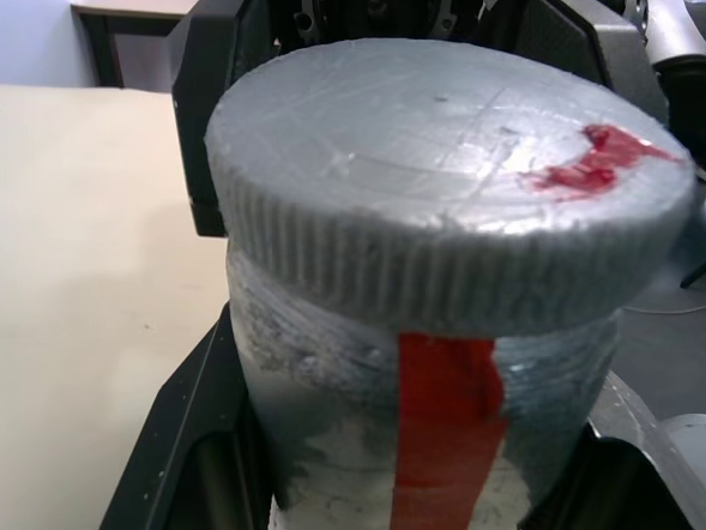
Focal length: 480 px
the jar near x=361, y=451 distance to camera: 2.2 inches
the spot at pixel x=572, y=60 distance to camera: 3.3 inches
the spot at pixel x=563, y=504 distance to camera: 2.6 inches
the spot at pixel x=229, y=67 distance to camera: 3.0 inches
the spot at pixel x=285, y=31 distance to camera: 4.3 inches
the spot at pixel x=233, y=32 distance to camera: 3.0 inches
